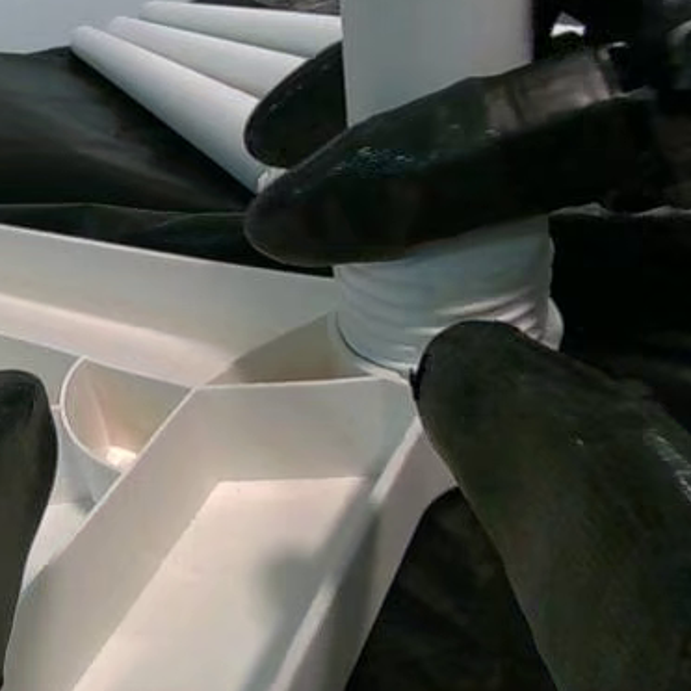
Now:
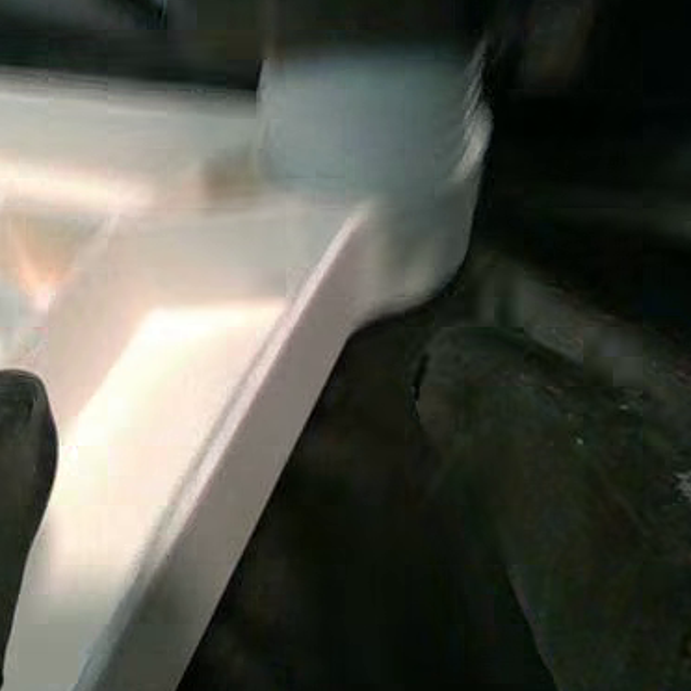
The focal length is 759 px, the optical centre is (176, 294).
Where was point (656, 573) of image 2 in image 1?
on the gripper
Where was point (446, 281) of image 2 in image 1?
hidden
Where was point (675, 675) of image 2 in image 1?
on the gripper
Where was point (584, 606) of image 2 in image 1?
on the gripper
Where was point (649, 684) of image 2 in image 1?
on the gripper
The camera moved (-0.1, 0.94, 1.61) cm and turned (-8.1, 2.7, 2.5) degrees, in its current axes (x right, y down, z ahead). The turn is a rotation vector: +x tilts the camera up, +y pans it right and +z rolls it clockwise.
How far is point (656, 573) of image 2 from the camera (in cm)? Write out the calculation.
Match in image 1: it moves with the camera, so can't triangulate
Estimated depth ≈ 6.3 cm
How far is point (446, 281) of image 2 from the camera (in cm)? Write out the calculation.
Match in image 1: hidden, so can't triangulate
Estimated depth ≈ 19.9 cm
